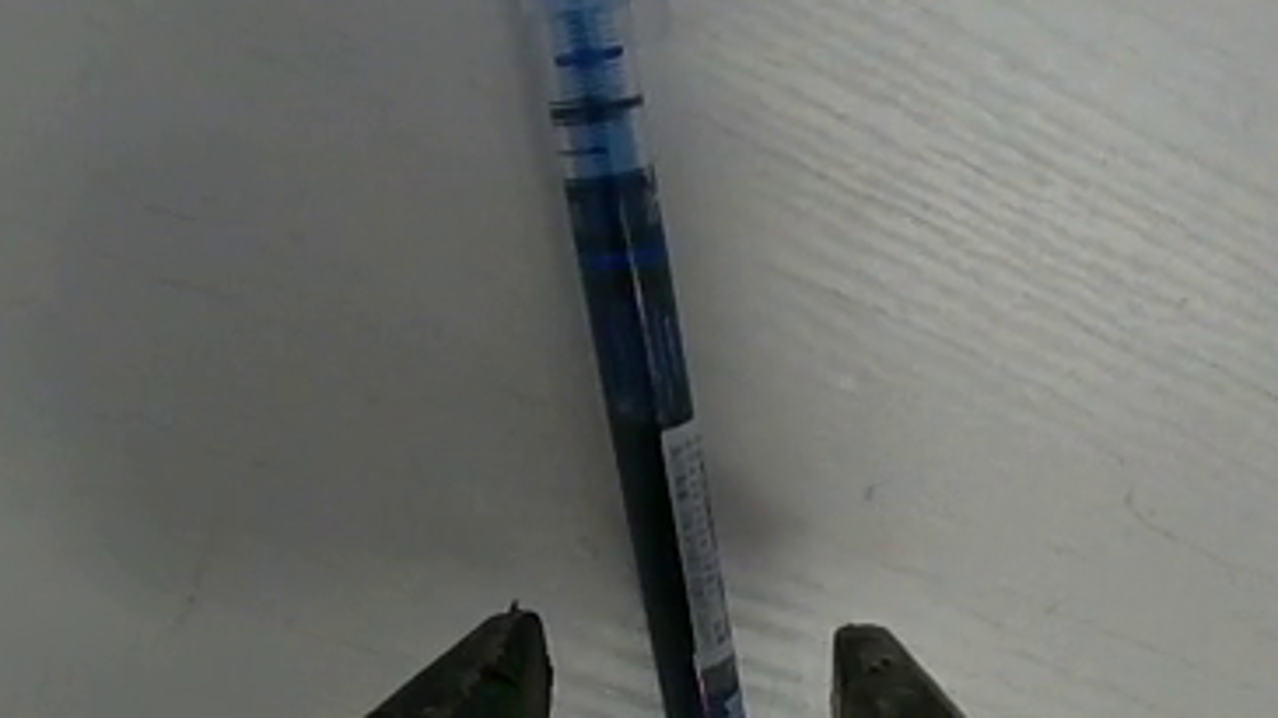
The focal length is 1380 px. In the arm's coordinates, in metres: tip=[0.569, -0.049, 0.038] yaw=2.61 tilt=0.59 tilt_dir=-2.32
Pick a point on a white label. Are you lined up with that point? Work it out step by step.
White label: pixel (684, 488)
Spot straight below the gripper: (672, 605)
Error right in the image ≈ 0.002 m
Error up in the image ≈ 0.014 m
Image right, in the arm's axes = (cos(yaw), sin(yaw)) = (cos(2.61), sin(2.61)) = (-0.862, 0.507)
Image up, in the arm's axes = (-sin(yaw), cos(yaw)) = (-0.507, -0.862)
Move = error right × image right + error up × image up = 0.002 × (-0.862, 0.507) + 0.014 × (-0.507, -0.862) = (-0.009, -0.011) m
New position = tip + move = (0.569, -0.049) + (-0.009, -0.011) = (0.560, -0.060) m
Distance to move = √((-0.009)² + (-0.011)²) = 0.014 m
Lined up (within 0.02 m)? 0.014 < 0.02, so yes
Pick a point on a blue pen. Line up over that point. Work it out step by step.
Blue pen: pixel (639, 348)
Spot straight below the gripper: (672, 605)
Error right in the image ≈ -0.003 m
Error up in the image ≈ 0.031 m
Image right, in the arm's axes = (cos(yaw), sin(yaw)) = (cos(2.61), sin(2.61)) = (-0.862, 0.507)
Image up, in the arm's axes = (-sin(yaw), cos(yaw)) = (-0.507, -0.862)
Move = error right × image right + error up × image up = -0.003 × (-0.862, 0.507) + 0.031 × (-0.507, -0.862) = (-0.013, -0.028) m
New position = tip + move = (0.569, -0.049) + (-0.013, -0.028) = (0.556, -0.077) m
Distance to move = √((-0.013)² + (-0.028)²) = 0.031 m
Lined up before the move (within 0.02 m)? 0.031 ≥ 0.02, so no
